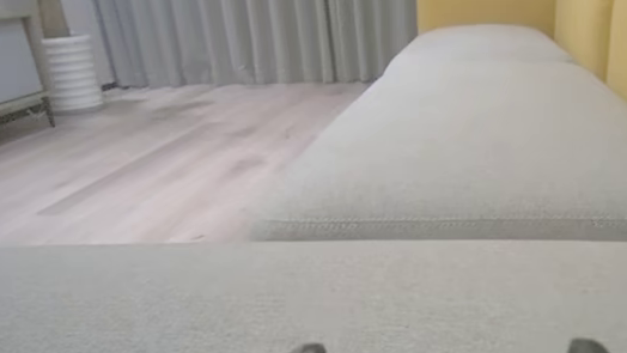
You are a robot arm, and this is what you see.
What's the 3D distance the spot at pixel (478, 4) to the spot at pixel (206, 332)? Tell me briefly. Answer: Just about 2.7 m.
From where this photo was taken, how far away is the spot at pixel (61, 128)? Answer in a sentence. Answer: Its depth is about 3.2 m.
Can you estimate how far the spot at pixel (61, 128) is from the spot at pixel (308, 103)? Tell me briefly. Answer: roughly 1.2 m
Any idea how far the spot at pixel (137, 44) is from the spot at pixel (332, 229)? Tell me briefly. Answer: Best guess: 3.9 m.
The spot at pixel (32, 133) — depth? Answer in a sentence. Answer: It's roughly 3.2 m from the lens.
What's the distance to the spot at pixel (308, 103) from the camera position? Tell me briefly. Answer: Roughly 3.3 m.
